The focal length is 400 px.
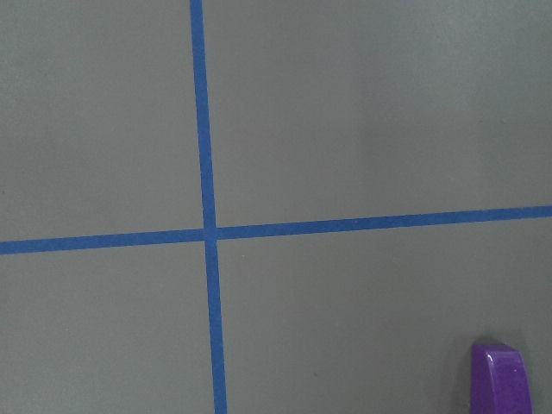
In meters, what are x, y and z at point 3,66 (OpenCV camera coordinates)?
(-0.219, -0.114, 0.319)

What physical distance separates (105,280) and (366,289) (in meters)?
0.212

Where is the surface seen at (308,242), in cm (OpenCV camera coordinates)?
(2.7, 2.8, 33.4)

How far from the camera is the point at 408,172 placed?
34.3 cm

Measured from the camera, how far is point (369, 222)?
1.111ft

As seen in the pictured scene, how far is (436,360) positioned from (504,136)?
202 mm

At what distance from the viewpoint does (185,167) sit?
32.8 centimetres

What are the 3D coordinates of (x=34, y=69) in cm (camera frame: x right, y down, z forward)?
(-19.5, -11.2, 32.1)

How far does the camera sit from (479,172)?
34.7 centimetres

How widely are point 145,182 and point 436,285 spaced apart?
25.8 centimetres

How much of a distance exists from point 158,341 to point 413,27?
340 millimetres

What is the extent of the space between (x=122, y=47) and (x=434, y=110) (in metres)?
0.267

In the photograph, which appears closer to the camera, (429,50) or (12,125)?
(12,125)

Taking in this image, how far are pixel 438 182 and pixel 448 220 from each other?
3.4 centimetres

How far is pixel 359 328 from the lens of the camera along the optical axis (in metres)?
0.335

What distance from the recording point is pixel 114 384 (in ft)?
1.043

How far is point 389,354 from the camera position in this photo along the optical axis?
0.336 metres

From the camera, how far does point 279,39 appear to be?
0.337 meters

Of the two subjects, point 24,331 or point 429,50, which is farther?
point 429,50

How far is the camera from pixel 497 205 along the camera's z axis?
0.348 meters
